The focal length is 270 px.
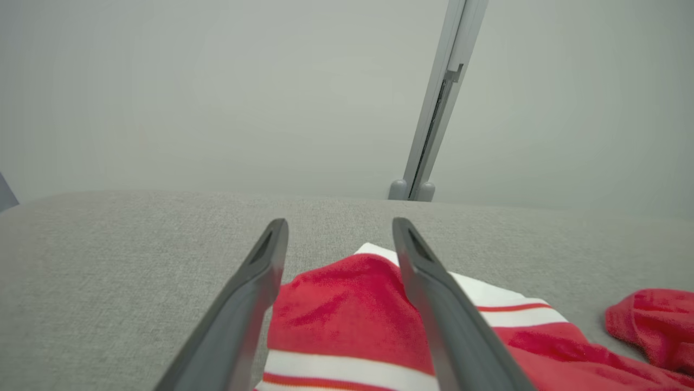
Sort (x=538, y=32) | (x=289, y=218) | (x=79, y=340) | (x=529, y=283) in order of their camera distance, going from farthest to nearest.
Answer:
(x=538, y=32) → (x=289, y=218) → (x=529, y=283) → (x=79, y=340)

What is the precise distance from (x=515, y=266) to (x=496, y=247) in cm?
2.8

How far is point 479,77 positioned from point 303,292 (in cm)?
58.9

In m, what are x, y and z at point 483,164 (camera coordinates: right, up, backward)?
(0.336, 0.107, -0.649)

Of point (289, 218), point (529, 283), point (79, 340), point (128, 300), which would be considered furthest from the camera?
point (289, 218)

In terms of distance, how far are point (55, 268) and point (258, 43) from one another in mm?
457

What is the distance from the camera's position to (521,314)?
0.540ft

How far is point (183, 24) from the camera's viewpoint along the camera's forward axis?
456 mm

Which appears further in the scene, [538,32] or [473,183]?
[473,183]

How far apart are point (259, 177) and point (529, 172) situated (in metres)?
0.673

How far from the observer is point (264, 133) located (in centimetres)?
57.6

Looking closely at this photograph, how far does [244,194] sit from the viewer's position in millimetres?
313

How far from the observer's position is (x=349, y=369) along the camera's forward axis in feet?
0.364

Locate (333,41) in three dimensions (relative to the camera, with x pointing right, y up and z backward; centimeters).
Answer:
(-2.4, 30.8, -48.8)

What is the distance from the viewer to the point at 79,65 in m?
0.476

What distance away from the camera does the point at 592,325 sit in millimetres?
186

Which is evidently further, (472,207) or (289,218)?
(472,207)

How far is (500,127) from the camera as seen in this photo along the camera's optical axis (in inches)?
23.50

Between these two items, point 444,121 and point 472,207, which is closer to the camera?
point 472,207

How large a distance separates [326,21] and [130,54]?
367 mm

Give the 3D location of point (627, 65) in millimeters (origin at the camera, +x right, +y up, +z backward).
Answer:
(594, 302, -528)

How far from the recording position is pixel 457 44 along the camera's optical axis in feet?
1.655

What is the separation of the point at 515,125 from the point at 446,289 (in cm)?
66.5
